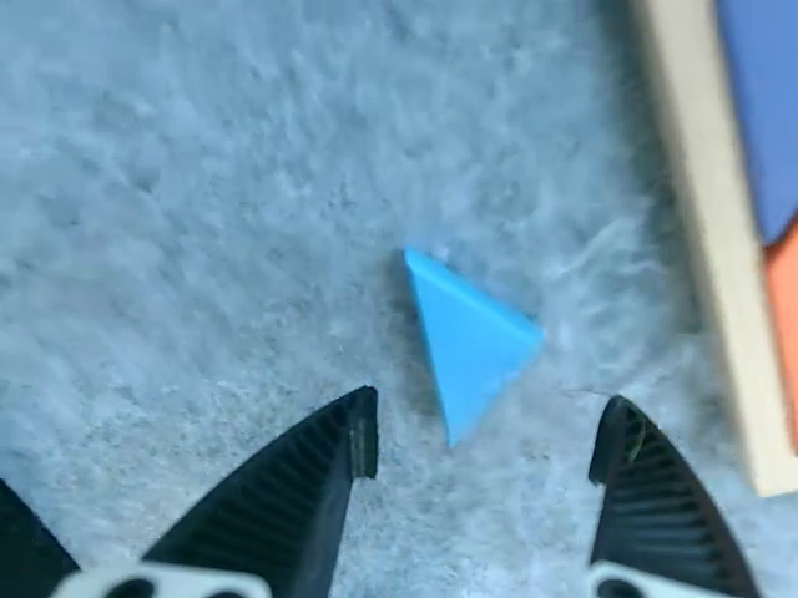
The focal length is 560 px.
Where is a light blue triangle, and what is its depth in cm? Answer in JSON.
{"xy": [470, 336], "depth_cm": 11.5}
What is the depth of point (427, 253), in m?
0.118
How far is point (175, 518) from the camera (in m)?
0.151
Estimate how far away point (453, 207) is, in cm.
11.4
